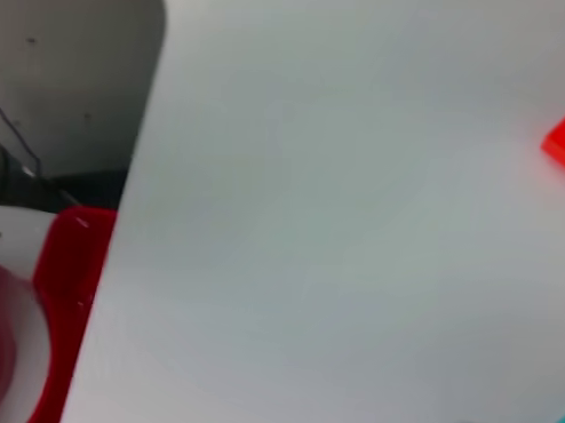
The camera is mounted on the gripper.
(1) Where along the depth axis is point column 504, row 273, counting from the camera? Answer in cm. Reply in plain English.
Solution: I'd say 24.5 cm.
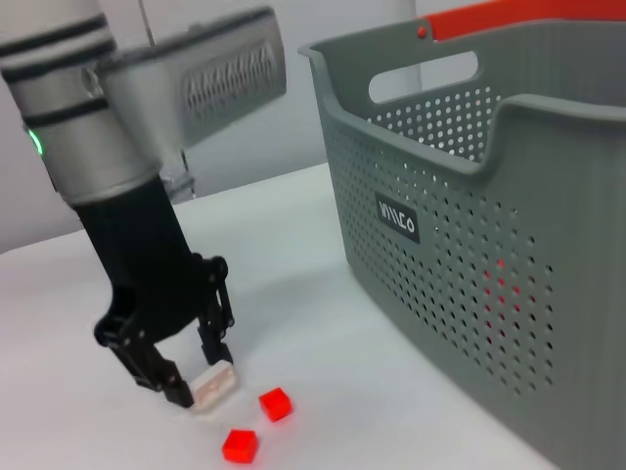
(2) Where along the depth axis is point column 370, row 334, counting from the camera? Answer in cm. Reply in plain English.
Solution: I'd say 44.9 cm.
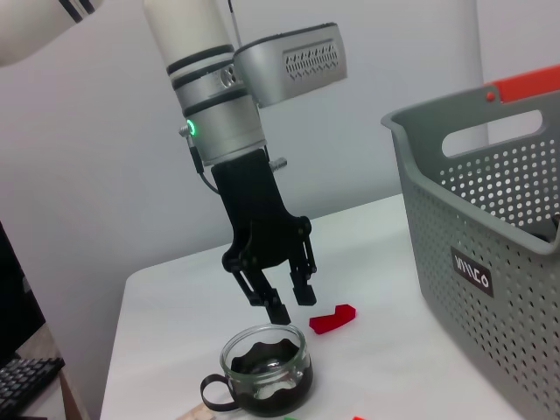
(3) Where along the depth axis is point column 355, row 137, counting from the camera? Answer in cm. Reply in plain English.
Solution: I'd say 83.3 cm.
